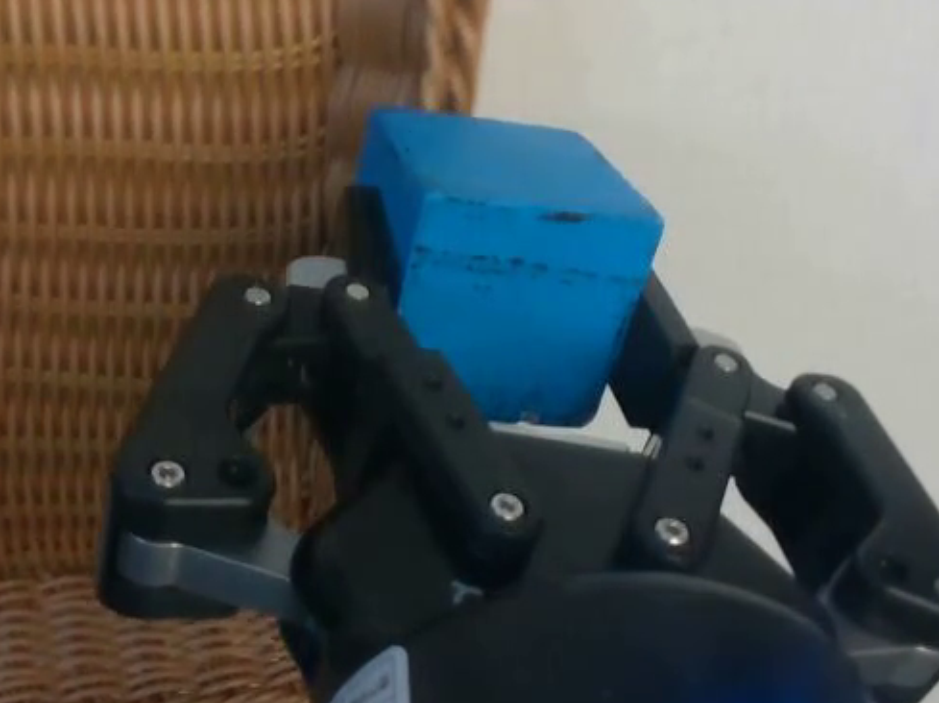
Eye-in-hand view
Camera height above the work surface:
34.7 cm
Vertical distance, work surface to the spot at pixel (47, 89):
1.8 cm
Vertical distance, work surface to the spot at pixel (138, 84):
1.8 cm
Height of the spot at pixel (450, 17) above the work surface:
6.6 cm
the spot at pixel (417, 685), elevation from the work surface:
26.1 cm
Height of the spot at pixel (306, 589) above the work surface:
23.5 cm
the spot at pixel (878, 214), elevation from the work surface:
0.0 cm
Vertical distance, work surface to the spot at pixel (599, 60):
0.0 cm
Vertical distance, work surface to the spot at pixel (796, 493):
19.9 cm
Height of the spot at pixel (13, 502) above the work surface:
1.6 cm
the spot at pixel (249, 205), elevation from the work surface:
1.7 cm
